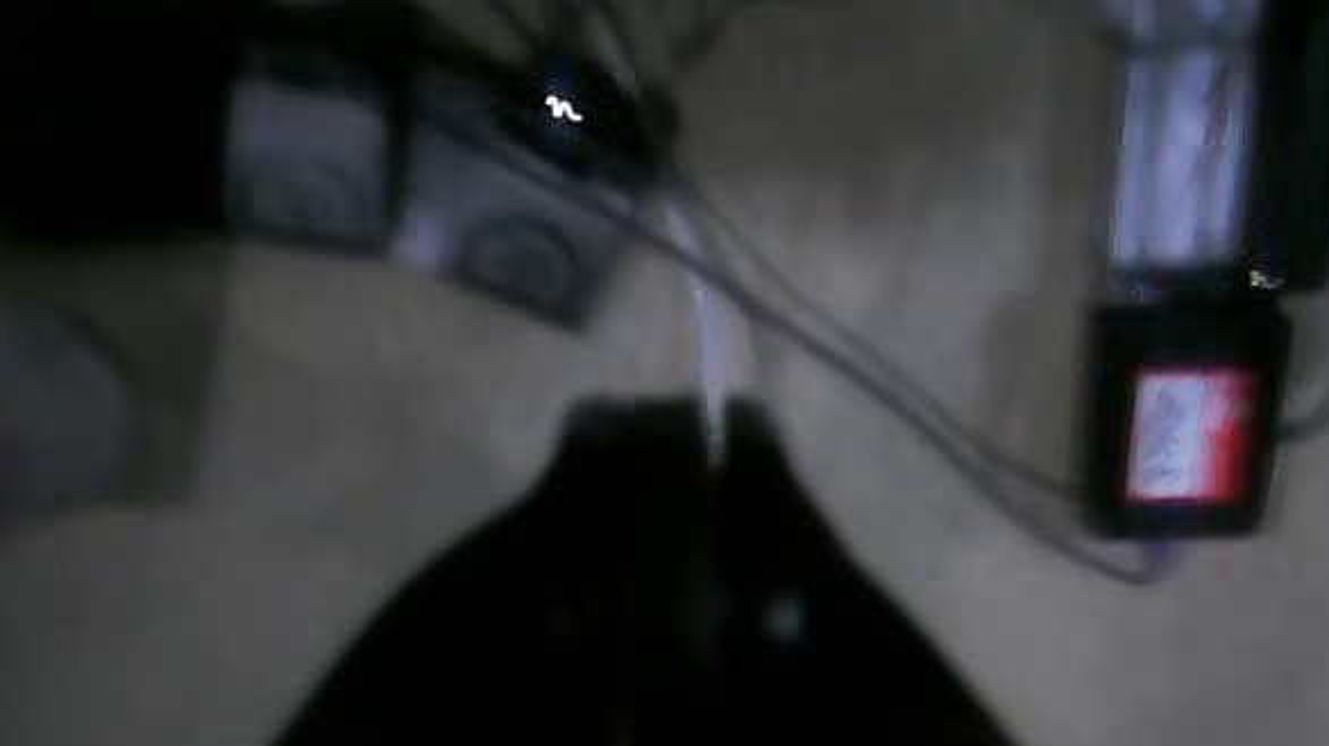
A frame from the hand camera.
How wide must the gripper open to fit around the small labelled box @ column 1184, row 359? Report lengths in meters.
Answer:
About 0.095 m across.
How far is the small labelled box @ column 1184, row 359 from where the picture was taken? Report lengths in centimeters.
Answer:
62.0 cm from the camera.
